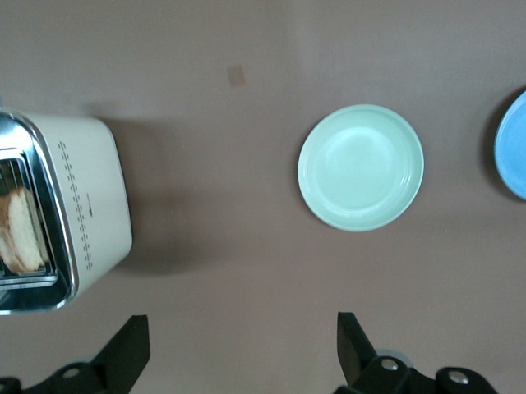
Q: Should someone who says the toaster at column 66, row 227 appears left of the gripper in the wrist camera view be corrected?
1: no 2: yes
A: 1
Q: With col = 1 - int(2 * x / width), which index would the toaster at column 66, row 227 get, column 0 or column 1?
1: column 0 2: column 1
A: 2
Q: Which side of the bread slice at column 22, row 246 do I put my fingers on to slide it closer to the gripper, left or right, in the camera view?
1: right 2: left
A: 2
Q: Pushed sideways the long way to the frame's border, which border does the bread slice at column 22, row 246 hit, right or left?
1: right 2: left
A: 1
